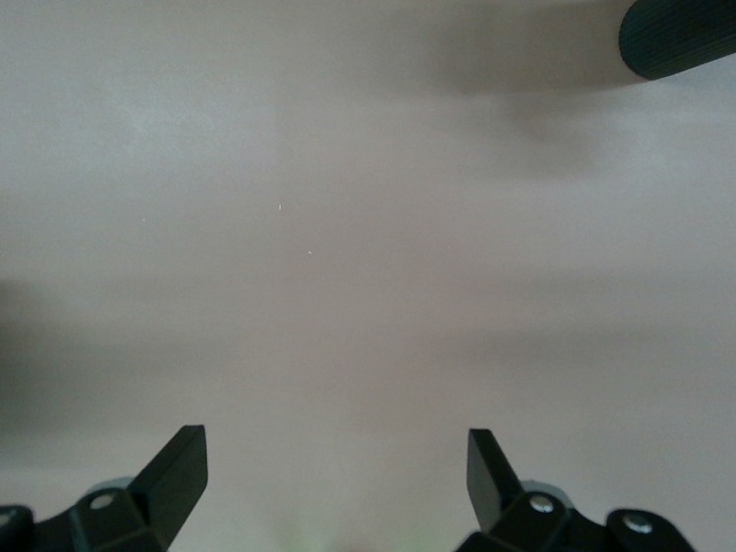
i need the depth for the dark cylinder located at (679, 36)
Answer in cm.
Looks like 41 cm.
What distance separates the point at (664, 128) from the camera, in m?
It's 0.53 m away.
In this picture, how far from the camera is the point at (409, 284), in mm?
It's about 574 mm away.
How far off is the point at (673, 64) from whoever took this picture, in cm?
46 cm.
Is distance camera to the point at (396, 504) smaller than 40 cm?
nope
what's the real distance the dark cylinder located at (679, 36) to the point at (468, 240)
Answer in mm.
Best guess: 286 mm.
